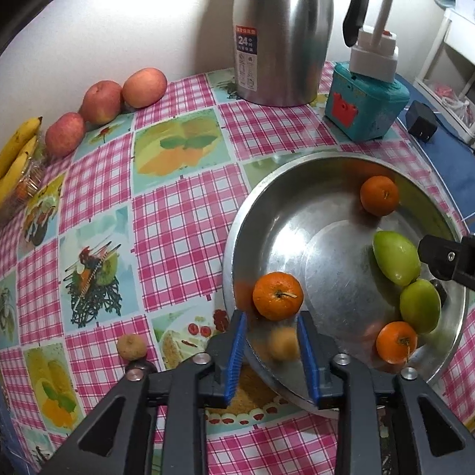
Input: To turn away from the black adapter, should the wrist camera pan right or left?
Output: left
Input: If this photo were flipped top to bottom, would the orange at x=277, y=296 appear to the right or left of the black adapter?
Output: left
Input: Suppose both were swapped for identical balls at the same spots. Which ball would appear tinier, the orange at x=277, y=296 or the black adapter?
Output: the black adapter
